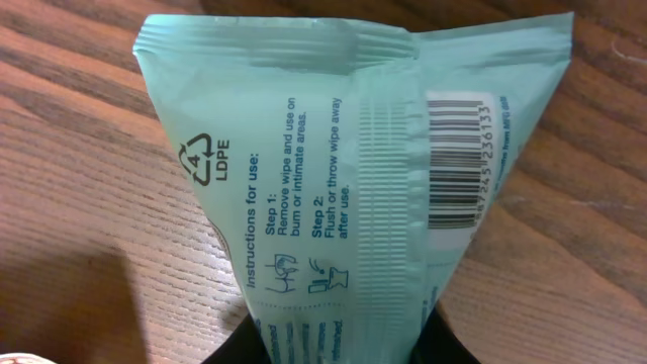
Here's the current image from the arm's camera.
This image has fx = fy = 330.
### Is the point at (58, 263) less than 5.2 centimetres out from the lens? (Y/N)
N.

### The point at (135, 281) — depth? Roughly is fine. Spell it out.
Eleven centimetres.

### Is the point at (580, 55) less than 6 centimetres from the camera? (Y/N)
N.

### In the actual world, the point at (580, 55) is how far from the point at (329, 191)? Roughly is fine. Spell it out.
Eight centimetres.

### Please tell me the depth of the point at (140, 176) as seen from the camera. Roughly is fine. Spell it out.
Ten centimetres.

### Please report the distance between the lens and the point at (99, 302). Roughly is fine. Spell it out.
Twelve centimetres.

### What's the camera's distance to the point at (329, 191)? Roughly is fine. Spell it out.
Seven centimetres.

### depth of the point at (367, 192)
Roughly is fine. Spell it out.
Seven centimetres.

